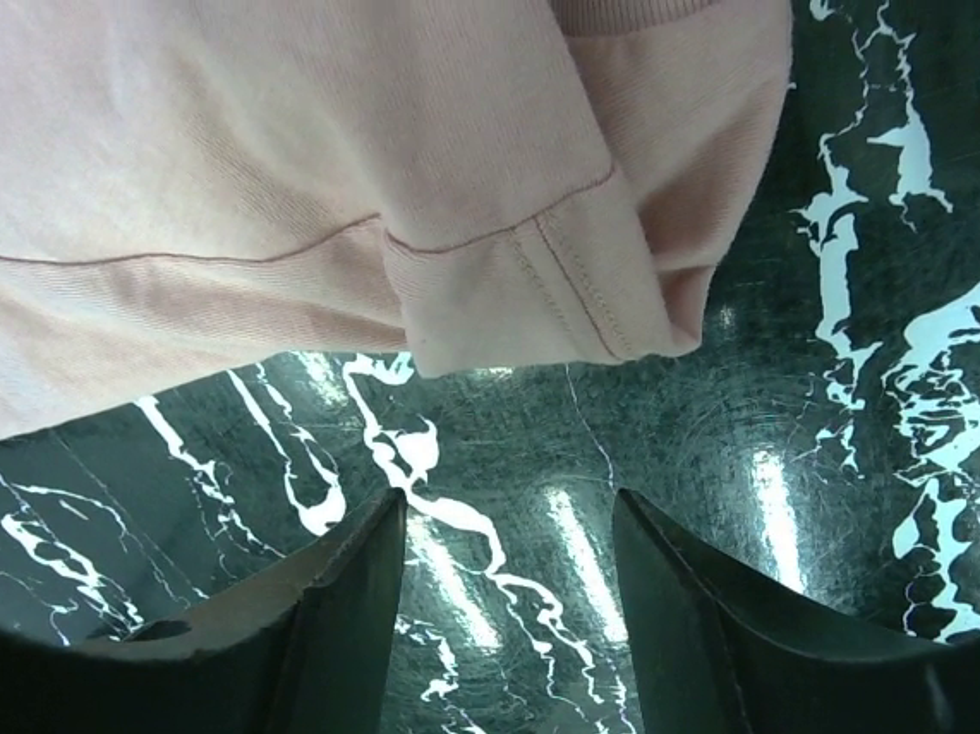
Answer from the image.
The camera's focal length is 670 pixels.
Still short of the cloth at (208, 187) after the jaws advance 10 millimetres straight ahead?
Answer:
yes
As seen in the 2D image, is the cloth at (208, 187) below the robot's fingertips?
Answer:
no
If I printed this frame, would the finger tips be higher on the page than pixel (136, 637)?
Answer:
yes
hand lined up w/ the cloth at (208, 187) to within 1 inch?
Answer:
no
